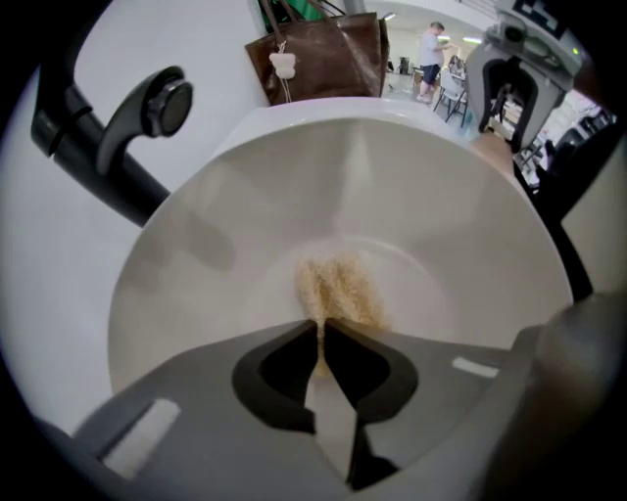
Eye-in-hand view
- Camera-to-spot at pixel (387, 167) range? [centimeters]
- 11.7cm
- Where along the depth axis is the spot at pixel (246, 254), counting from the camera? [centimeters]
- 12.3cm
- What's the depth of the yellow sponge at (339, 289) in this frame? [centimeters]
- 11.7cm
- I'd like the distance from the camera to the spot at pixel (238, 229). [centimeters]
- 11.7cm
- What's the distance to the spot at pixel (349, 227) from the camera position? [centimeters]
- 13.5cm
- Check whether the distance from the camera to the spot at pixel (369, 220) exceeds 30cm.
- No
- The yellow sponge at (339, 289) from the spot at pixel (238, 229), distance? [centimeters]
- 9.8cm
- Looking at this photo, what's the depth of the spot at pixel (334, 224)? [centimeters]
- 13.5cm
